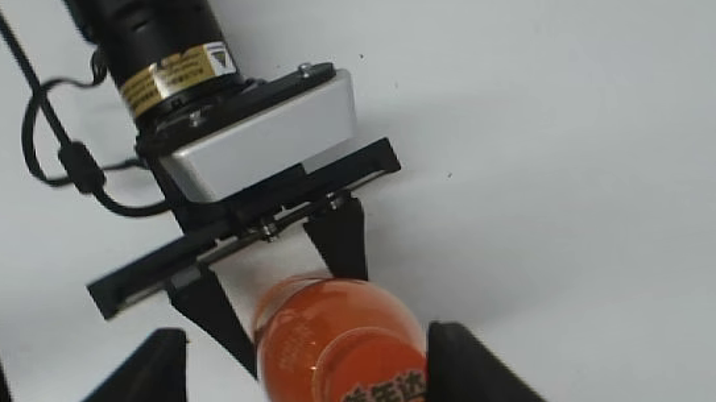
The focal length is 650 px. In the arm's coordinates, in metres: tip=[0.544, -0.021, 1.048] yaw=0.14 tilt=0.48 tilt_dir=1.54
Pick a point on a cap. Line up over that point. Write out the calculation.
Cap: pixel (376, 393)
Going straight down, the gripper lands at: (282, 333)
Offset right in the image ≈ 0.020 m
Offset up in the image ≈ -0.010 m
Image right, in the arm's axes = (cos(yaw), sin(yaw)) = (cos(0.14), sin(0.14)) = (0.990, 0.140)
Image up, in the arm's axes = (-sin(yaw), cos(yaw)) = (-0.140, 0.990)
Move = offset right × image right + offset up × image up = 0.020 × (0.990, 0.140) + (-0.010) × (-0.140, 0.990) = (0.021, -0.007) m
New position = tip + move = (0.544, -0.021) + (0.021, -0.007) = (0.565, -0.028) m
Distance to move = √(0.021² + (-0.007)²) = 0.022 m
Lined up to begin with (within 0.02 m)? 0.022 ≥ 0.02, so no
